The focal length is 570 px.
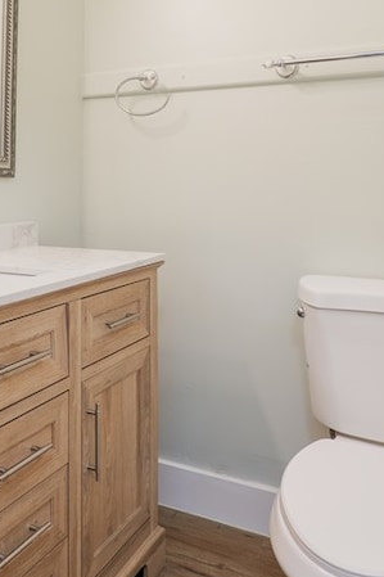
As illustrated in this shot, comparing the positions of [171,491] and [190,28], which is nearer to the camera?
[190,28]

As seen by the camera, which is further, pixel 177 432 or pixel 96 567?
pixel 177 432

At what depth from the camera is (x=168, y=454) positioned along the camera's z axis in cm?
210

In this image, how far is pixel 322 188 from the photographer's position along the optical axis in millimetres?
1700

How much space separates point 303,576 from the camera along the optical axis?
1.17 meters

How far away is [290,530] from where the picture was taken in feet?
4.02

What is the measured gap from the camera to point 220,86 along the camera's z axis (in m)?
1.76

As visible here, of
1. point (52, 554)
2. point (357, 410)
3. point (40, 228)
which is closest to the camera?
point (52, 554)

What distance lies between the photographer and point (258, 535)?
1.96m

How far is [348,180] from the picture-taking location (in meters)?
1.67

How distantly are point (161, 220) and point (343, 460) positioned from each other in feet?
3.00

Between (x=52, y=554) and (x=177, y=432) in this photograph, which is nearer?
(x=52, y=554)

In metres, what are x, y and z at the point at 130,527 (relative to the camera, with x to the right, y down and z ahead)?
(-0.17, 0.59, 1.62)

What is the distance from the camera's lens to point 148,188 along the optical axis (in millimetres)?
1939

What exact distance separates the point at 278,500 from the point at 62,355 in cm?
54

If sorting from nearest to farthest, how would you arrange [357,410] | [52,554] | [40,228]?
[52,554]
[357,410]
[40,228]

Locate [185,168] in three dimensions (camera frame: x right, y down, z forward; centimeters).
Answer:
(-2, -41, 187)

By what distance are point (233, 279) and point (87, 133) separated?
2.47 feet

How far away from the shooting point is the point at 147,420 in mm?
1647

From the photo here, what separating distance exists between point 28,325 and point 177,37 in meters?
1.15

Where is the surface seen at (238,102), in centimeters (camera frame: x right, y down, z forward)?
(15, -60, 175)

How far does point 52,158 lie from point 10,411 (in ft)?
3.33

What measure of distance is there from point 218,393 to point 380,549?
0.86 meters
